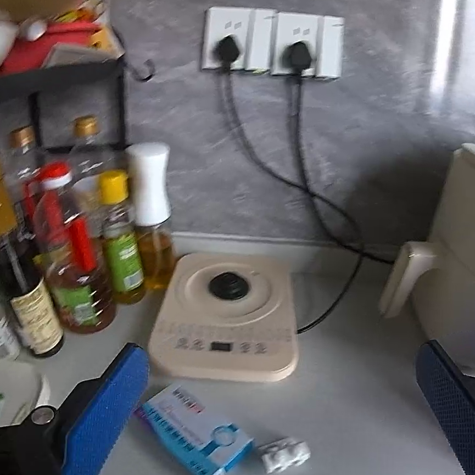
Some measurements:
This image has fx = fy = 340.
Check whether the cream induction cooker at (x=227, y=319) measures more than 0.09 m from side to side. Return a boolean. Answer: True
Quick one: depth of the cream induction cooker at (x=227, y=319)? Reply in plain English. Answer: Roughly 0.406 m from the viewpoint.
